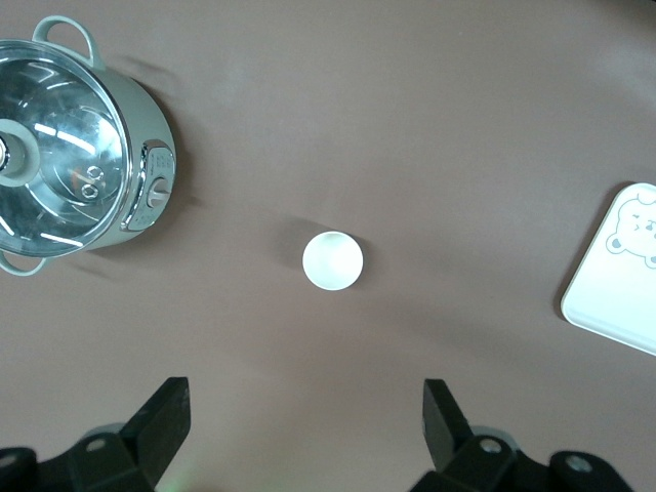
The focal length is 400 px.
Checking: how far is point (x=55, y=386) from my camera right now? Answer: 66.0 cm
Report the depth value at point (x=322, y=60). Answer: 54.6 cm
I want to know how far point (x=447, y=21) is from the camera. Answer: 52.9 cm
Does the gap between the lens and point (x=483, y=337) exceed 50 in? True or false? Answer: False
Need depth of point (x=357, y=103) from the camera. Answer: 55.4 cm
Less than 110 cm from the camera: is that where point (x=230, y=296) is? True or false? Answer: True
